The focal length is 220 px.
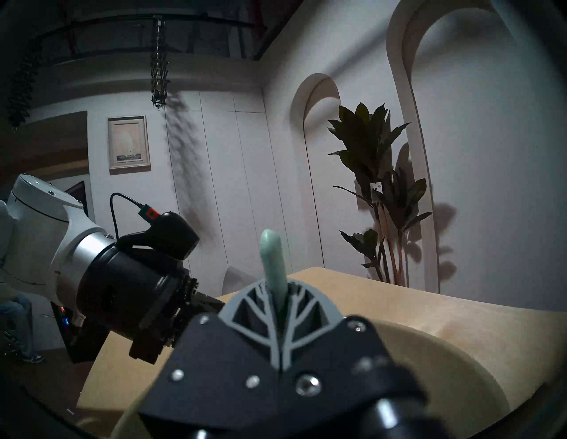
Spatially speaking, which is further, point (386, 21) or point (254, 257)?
point (254, 257)

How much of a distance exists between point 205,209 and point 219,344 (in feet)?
7.657

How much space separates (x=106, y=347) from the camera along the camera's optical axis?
1.143 feet

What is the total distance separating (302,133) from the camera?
2408 mm

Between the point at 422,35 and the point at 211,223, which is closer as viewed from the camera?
the point at 422,35

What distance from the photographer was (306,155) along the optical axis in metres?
2.438

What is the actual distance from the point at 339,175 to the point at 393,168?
72.4 cm

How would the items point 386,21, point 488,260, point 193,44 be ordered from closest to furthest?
1. point 488,260
2. point 386,21
3. point 193,44

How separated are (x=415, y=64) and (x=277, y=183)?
1.830 meters

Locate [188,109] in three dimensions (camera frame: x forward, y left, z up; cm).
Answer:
(222.8, 101.2, 121.0)

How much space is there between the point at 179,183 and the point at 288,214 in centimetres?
127.2

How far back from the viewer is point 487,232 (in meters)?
1.059

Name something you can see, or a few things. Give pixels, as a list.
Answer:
- mint-green fork (272, 260)

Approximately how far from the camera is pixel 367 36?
51.47 inches

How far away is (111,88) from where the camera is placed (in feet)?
6.082

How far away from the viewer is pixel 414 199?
1.213 meters

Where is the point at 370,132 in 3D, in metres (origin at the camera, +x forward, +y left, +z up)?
(1.222, -0.529, 0.514)

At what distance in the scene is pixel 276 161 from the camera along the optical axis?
2.667 meters
